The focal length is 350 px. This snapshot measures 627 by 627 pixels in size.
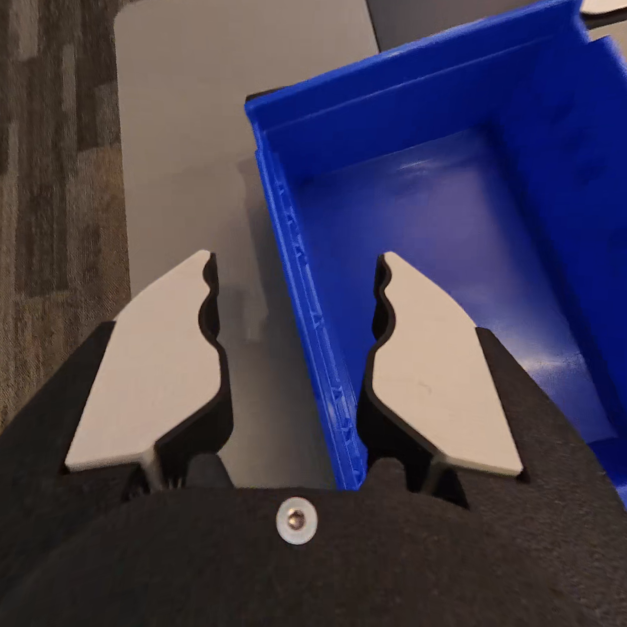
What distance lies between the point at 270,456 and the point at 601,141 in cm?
31.6

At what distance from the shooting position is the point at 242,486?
0.954 feet

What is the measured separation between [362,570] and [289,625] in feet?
0.034

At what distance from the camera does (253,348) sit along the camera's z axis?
299 mm

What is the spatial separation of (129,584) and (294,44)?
1.341ft

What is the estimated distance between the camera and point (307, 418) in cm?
28.9

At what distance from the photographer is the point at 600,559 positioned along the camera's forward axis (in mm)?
55

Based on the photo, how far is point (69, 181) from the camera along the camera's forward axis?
1.171 metres

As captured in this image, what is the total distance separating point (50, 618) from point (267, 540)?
0.026 meters

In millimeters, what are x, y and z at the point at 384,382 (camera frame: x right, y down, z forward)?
(15, 14, 78)

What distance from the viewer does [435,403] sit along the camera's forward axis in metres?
0.074

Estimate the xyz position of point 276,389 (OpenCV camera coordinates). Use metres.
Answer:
(-0.032, 0.060, 0.294)

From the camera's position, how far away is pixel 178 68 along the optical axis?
1.094 feet

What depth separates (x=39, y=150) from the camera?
1200 mm

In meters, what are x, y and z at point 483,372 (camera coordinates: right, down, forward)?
(0.038, 0.013, 0.082)

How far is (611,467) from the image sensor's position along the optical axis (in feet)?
0.782
